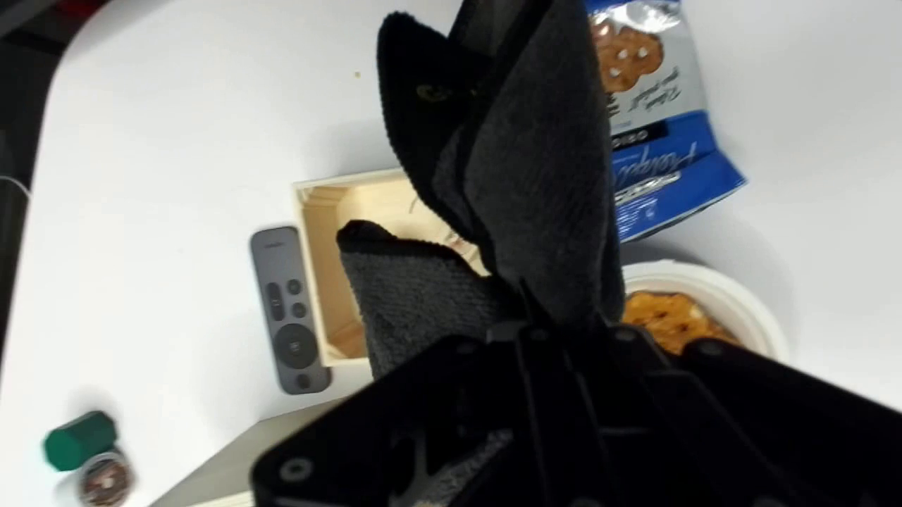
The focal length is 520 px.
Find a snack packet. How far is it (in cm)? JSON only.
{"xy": [674, 174], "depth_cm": 34.0}
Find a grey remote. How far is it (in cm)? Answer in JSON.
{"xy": [305, 377], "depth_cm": 43.5}
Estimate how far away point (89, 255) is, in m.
0.47
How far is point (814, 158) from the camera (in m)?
0.35
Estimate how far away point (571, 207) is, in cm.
13.2
